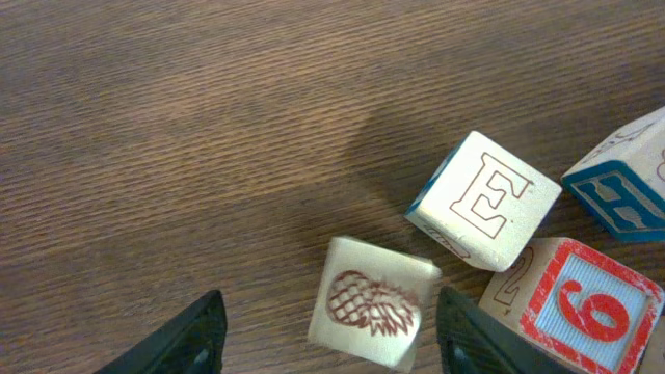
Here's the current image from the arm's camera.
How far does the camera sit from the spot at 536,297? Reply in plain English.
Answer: Its depth is about 89 mm.
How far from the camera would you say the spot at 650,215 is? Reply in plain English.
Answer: Looks like 99 mm.
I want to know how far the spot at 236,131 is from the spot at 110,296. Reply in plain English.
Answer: Around 81 mm.
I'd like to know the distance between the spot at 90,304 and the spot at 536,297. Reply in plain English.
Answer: Straight line: 155 mm.
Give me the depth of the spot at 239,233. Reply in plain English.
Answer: Approximately 131 mm.
